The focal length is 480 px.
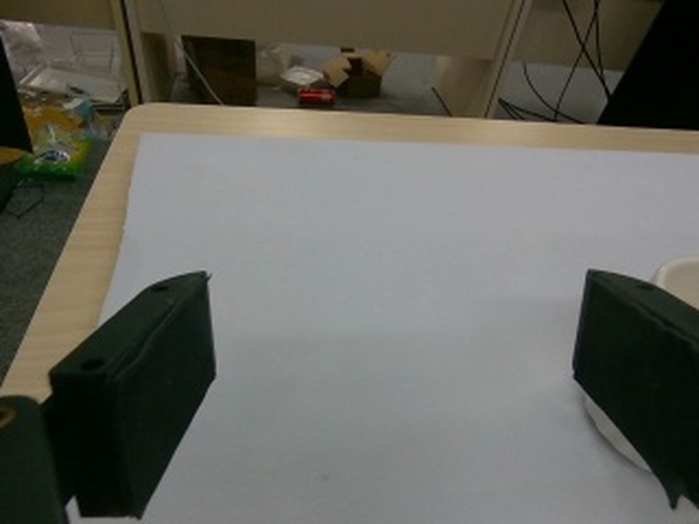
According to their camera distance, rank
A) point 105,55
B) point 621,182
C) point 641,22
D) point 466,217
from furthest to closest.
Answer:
point 105,55
point 641,22
point 621,182
point 466,217

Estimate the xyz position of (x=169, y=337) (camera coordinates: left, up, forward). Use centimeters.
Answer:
(2.9, -1.2, 7.7)

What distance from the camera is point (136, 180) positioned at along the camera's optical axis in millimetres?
302

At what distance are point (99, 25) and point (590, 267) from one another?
159.6 cm

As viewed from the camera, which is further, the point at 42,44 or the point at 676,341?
the point at 42,44

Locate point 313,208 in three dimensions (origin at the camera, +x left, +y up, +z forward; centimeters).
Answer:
(2.2, 3.3, 29.8)

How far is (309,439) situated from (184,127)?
11.53 inches

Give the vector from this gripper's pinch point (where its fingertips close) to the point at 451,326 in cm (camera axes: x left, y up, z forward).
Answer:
(-4.0, -2.5, 12.5)

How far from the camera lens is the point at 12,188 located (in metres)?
1.322

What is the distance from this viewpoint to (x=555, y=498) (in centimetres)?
17.9

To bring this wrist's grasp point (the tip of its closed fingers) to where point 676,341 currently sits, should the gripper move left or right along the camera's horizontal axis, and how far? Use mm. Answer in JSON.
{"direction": "right", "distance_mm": 41}

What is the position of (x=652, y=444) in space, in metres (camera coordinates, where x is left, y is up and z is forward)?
(-0.052, -0.031, 0.080)

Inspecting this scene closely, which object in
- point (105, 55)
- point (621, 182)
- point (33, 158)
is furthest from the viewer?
point (105, 55)

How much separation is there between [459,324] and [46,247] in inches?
49.08

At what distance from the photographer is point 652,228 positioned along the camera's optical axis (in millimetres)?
325

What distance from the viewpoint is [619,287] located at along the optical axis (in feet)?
0.297

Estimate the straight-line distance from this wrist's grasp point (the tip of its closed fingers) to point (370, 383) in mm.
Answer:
106

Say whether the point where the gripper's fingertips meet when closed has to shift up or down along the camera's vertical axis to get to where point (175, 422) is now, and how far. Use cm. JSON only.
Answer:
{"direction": "down", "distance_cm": 1.9}

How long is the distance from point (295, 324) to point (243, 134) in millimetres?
213

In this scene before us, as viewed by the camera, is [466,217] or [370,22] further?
[370,22]

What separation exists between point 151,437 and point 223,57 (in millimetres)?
1829

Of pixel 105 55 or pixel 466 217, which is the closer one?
pixel 466 217

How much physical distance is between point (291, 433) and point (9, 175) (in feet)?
4.970

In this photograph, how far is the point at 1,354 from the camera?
956mm

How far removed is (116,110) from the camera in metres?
1.668

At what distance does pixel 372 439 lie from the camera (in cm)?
18.9

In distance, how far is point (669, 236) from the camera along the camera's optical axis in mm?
318
